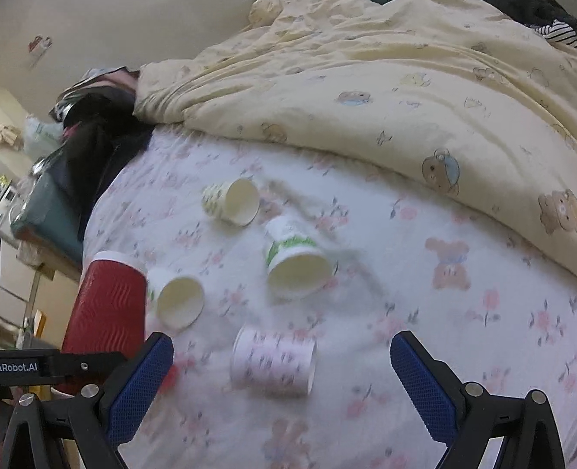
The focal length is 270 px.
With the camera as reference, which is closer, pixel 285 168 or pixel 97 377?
pixel 97 377

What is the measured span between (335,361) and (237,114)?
1.519ft

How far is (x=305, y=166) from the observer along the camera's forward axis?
1.340 ft

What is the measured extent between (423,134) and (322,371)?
0.958 feet

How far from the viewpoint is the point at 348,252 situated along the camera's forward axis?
30.4cm

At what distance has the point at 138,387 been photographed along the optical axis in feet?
0.235

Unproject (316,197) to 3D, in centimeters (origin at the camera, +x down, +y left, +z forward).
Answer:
(-5.1, -3.8, 36.1)

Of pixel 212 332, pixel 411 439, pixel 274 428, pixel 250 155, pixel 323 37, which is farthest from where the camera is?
pixel 323 37

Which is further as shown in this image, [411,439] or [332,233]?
[332,233]

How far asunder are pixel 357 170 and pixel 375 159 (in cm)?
3.9

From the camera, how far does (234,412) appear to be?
0.796ft

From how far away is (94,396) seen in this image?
56mm

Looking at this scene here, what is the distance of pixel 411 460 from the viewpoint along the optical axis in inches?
6.08

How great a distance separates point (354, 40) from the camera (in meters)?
0.527

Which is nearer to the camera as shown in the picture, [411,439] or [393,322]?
[411,439]

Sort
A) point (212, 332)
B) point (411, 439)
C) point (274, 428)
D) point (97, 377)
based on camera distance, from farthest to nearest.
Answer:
point (212, 332), point (274, 428), point (411, 439), point (97, 377)

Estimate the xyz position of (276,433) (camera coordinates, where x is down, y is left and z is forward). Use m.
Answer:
(0.201, 0.011, 0.216)

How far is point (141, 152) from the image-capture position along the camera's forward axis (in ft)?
2.411

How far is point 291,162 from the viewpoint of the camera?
42.7 cm

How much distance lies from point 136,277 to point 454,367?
310mm

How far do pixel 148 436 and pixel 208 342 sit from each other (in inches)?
6.60

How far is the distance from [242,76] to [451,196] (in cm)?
55.7

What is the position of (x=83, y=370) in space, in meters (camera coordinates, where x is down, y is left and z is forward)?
(0.083, 0.132, 0.116)
